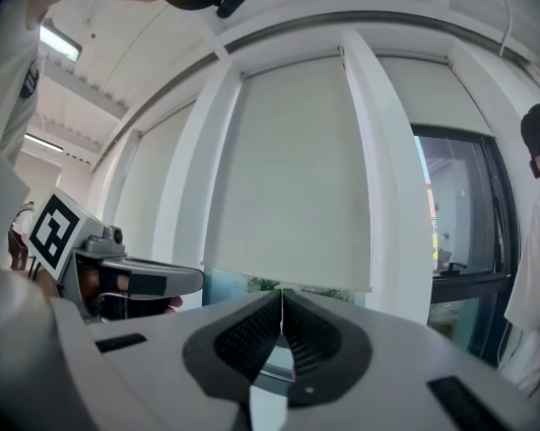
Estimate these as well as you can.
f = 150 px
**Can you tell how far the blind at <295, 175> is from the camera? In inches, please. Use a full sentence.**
From the lens, the blind at <295, 175> is about 23.4 inches away.

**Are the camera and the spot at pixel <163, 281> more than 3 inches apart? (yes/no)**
yes

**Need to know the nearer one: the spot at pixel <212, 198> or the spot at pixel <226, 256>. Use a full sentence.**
Between the spot at pixel <212, 198> and the spot at pixel <226, 256>, the one that comes first in depth is the spot at pixel <226, 256>.

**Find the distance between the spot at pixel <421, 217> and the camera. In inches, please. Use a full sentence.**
Looking through the camera, the spot at pixel <421, 217> is about 9.7 inches away.

